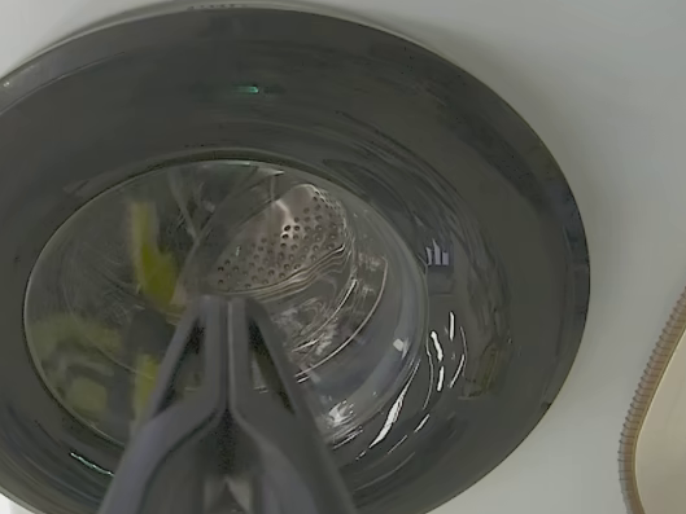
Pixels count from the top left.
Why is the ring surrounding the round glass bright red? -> It is dark grey, not red.
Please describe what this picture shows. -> A dark gripper is positioned in front of the round, dark-rimmed glass door of what appears to be a white front-loading washing machine, with a perforated metal drum visible through the glass.
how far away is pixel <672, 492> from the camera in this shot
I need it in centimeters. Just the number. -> 55
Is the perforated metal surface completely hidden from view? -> No, it is visible through the glass.
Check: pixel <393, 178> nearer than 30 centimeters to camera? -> no
